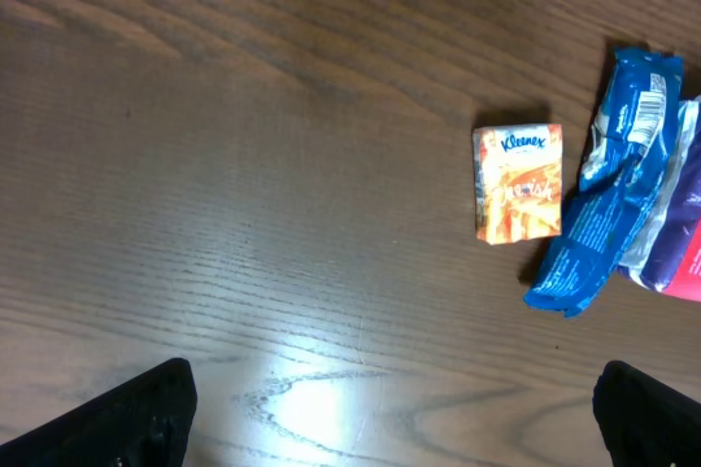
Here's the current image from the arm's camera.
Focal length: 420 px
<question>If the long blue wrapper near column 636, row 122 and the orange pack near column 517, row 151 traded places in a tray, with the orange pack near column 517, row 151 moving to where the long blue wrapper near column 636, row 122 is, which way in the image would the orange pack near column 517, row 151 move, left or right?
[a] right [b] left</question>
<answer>a</answer>
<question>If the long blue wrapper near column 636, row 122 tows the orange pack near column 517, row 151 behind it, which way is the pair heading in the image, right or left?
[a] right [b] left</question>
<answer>a</answer>
